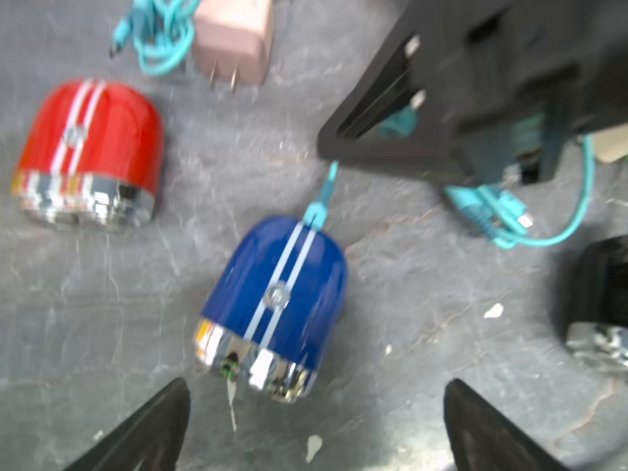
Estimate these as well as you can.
Question: Pushing the red shaver seen at (94, 142) away from the pink charger seen at (233, 36): right or left, camera view?
Answer: left

Question: If the red shaver seen at (94, 142) rolls and bumps the blue electric shaver seen at (277, 293), does the blue electric shaver seen at (277, 293) get pushed right or left as the camera sees it?
Answer: right

Question: Is nudging the pink charger seen at (233, 36) to the left in the camera frame the way to close the gap between it and the gripper?
Answer: no

